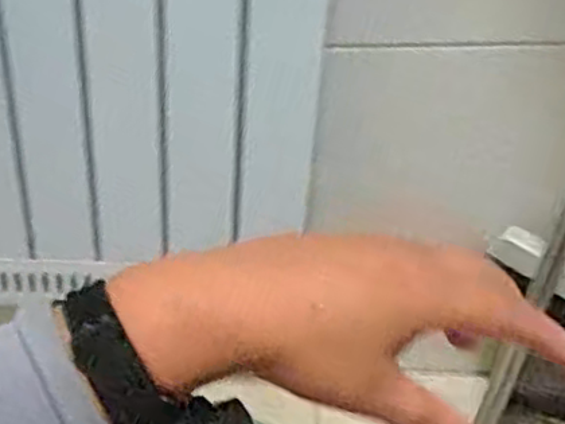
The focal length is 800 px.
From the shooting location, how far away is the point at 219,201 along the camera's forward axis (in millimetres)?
856

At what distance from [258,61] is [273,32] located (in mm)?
32

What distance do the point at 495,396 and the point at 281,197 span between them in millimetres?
299

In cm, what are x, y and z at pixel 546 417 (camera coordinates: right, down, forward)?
(32.2, 25.6, 111.8)

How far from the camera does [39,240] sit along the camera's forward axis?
2.849 feet

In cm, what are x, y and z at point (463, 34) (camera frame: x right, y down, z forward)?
(17.6, -17.9, 84.7)

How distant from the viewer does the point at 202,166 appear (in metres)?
0.839

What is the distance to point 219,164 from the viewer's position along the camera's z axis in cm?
83.5

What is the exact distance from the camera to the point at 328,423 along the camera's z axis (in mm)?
1084

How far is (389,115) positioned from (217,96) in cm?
27.3

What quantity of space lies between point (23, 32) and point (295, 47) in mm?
256

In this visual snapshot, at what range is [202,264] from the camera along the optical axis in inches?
13.49

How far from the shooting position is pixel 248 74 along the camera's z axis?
775 millimetres

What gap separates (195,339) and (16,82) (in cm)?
50.3

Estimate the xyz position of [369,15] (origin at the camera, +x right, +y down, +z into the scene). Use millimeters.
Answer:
(83, -196, 823)

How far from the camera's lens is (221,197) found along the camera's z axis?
2.803ft

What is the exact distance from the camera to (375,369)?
352mm

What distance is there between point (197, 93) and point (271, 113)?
0.075 m
